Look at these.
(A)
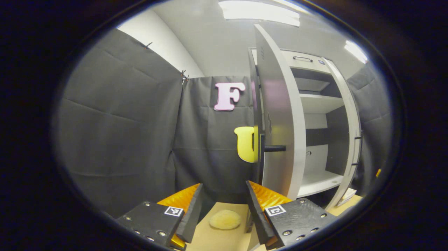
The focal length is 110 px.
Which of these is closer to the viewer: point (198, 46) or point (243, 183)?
I'd say point (243, 183).
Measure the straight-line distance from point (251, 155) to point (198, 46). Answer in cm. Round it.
Close to 236 cm.
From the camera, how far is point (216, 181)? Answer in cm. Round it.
Depth: 79 cm.
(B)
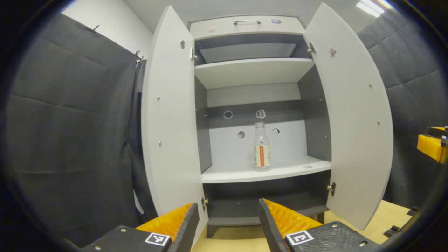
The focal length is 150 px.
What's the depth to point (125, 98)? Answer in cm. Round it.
Maybe 97 cm.
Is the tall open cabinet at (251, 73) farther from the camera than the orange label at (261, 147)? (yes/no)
yes
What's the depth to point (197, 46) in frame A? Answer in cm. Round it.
Maybe 164 cm.
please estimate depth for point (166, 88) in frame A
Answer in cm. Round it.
Close to 85 cm.
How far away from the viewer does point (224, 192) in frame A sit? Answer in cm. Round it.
It's 77 cm away.
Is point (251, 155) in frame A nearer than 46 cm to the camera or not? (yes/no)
no
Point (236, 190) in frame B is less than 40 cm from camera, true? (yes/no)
no
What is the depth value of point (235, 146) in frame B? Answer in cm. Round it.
That's 79 cm.
